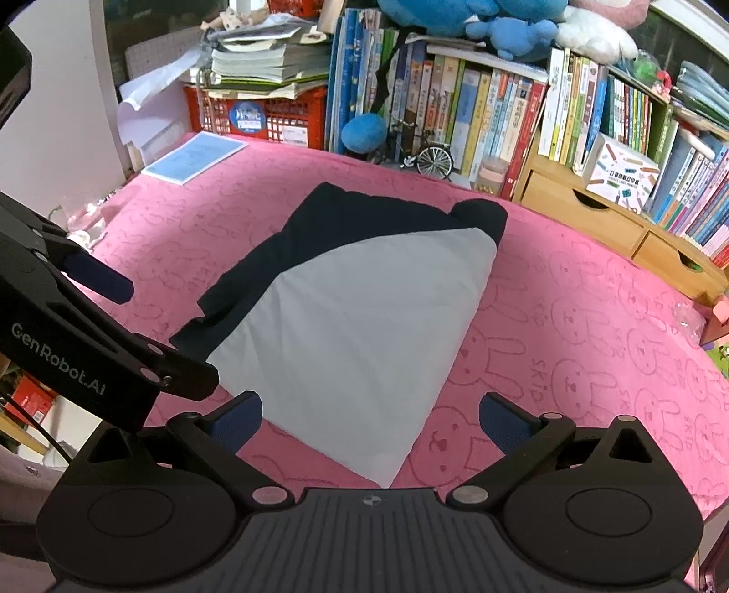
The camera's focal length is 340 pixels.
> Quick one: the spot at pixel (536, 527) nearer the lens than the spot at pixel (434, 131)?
yes
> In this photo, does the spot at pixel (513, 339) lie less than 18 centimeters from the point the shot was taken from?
no
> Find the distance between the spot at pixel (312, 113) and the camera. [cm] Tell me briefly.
Around 55.0 centimeters.
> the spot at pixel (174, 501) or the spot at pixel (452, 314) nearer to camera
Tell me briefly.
the spot at pixel (174, 501)
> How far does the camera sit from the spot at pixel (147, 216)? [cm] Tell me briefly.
The spot at pixel (147, 216) sits about 47.9 centimeters away.
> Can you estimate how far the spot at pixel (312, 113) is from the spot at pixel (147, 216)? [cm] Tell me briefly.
34.6 centimeters
